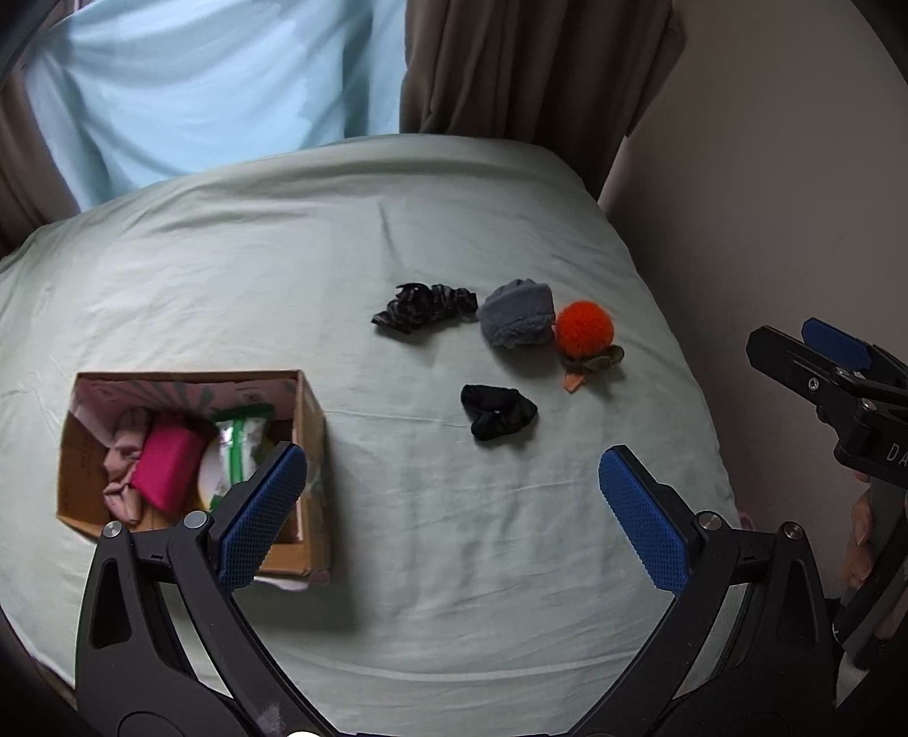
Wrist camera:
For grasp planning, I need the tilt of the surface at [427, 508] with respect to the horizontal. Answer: approx. 0°
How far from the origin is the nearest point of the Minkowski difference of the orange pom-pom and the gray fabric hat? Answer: approx. 0.9 centimetres
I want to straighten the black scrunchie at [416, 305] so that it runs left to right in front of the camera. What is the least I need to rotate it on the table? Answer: approx. 23°
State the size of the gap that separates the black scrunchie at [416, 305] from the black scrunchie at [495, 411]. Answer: approx. 8.8 centimetres
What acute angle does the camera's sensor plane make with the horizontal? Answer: approx. 28°
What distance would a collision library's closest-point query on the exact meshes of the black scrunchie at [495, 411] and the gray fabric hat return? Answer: approx. 4.7 centimetres
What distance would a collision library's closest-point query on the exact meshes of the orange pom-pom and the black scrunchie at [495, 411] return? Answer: approx. 7.4 centimetres
